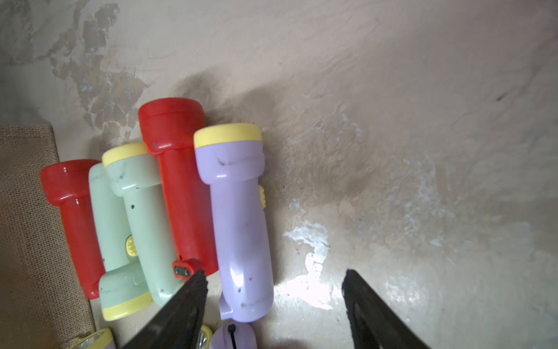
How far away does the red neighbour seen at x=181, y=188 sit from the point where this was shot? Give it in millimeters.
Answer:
It's roughly 139 millimeters from the lens.
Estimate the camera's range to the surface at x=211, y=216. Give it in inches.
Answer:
I'd say 5.6 inches.
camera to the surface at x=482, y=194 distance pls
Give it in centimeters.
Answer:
The surface at x=482, y=194 sits about 11.2 centimeters away.
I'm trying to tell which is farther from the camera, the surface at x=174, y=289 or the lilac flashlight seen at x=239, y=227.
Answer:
The surface at x=174, y=289 is further.
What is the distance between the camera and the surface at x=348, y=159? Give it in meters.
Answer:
0.135 meters or so.
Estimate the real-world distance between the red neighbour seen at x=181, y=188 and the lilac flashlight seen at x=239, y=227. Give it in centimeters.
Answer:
Roughly 5.1 centimeters.
